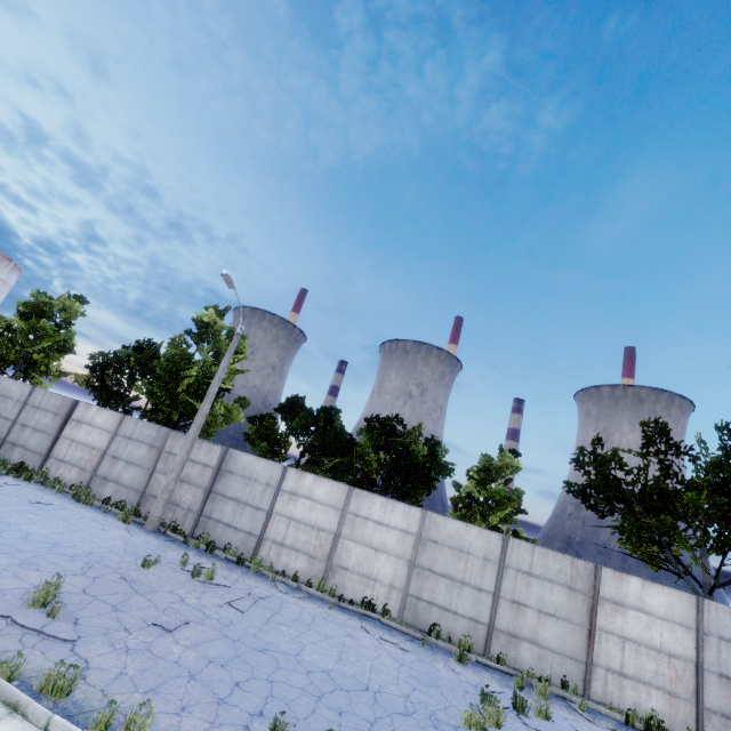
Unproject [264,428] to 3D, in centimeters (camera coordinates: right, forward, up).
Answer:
(-494, 1786, -310)

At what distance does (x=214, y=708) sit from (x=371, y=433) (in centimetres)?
1469

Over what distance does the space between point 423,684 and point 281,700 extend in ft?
13.0

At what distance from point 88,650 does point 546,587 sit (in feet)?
40.8

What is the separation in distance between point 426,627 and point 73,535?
37.9ft

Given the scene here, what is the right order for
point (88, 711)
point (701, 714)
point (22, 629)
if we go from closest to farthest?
point (88, 711) → point (22, 629) → point (701, 714)

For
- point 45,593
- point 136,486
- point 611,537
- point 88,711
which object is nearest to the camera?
point 88,711

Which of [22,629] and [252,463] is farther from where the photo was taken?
[252,463]

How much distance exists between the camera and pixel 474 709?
24.6 ft

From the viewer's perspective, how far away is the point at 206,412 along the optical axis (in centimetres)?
1536

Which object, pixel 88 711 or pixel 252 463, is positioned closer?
pixel 88 711

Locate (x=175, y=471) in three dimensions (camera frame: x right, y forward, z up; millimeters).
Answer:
(-7520, 14453, -4178)

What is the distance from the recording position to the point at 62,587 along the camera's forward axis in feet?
25.6

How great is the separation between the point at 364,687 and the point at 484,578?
630 cm

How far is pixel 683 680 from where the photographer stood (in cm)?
1077

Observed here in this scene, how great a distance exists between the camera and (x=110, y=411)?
1759cm

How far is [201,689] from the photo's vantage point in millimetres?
6008

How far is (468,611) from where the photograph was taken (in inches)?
481

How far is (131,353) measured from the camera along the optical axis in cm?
2325

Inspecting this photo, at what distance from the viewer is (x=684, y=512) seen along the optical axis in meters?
17.3

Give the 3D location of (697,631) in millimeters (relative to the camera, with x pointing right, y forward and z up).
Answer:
(10085, 11109, -8072)

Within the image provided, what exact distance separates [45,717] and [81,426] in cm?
1642

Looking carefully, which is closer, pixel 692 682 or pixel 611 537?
pixel 692 682
